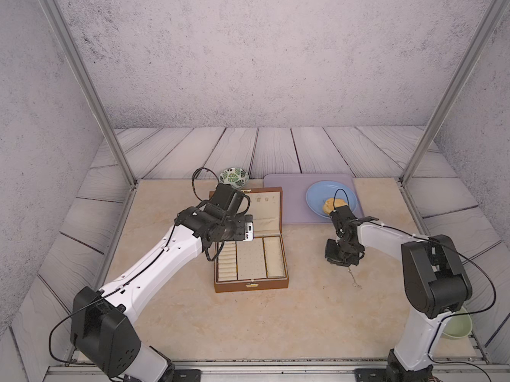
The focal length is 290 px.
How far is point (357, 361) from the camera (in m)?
0.811
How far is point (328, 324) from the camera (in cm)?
85.4
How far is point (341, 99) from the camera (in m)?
0.994
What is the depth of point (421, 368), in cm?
63.3
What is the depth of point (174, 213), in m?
1.133
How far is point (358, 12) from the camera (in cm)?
80.2
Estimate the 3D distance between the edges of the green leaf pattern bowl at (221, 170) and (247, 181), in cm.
11.7
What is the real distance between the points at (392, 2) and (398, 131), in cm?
45.0
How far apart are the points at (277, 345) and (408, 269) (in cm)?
45.3
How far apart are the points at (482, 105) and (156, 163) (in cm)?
114.4
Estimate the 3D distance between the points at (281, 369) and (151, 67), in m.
0.973
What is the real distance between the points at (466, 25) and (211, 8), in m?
0.726
